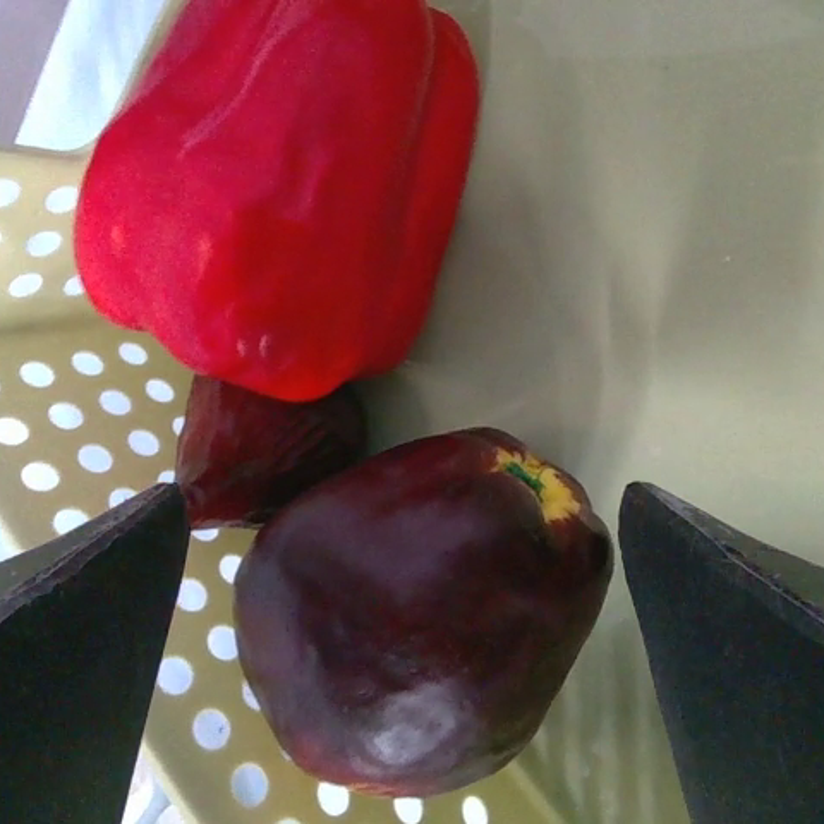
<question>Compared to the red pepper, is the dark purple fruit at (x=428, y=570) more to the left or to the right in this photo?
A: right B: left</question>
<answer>A</answer>
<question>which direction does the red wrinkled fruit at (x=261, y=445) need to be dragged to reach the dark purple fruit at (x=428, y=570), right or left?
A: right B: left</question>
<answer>A</answer>
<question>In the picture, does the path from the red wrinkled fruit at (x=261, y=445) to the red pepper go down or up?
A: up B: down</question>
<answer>A</answer>
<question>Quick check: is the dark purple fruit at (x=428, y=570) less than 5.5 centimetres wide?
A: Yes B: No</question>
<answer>B</answer>
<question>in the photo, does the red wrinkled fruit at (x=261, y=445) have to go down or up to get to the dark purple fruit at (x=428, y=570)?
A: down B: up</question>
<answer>A</answer>
